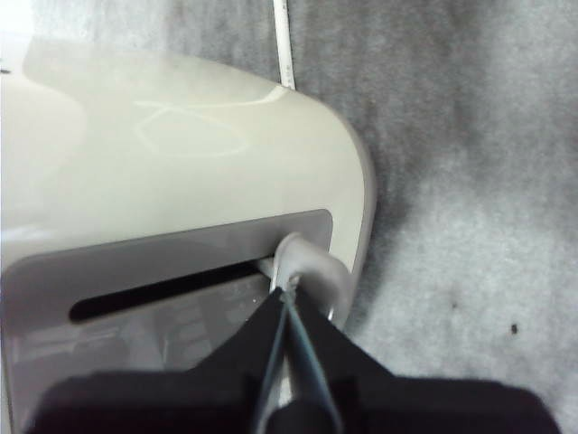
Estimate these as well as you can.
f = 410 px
The straight-line distance between the surface at column 533, row 46 and the surface at column 41, row 361 is 7 in.
Measured in 3D, the distance from the surface at column 10, row 411 to the surface at column 509, row 105 is 7 in.
The distance from the surface at column 144, row 77 to the surface at column 130, row 323 is 4 in.
Between the surface at column 41, row 361 and the surface at column 509, row 105, the one lying at greater depth is the surface at column 509, row 105.
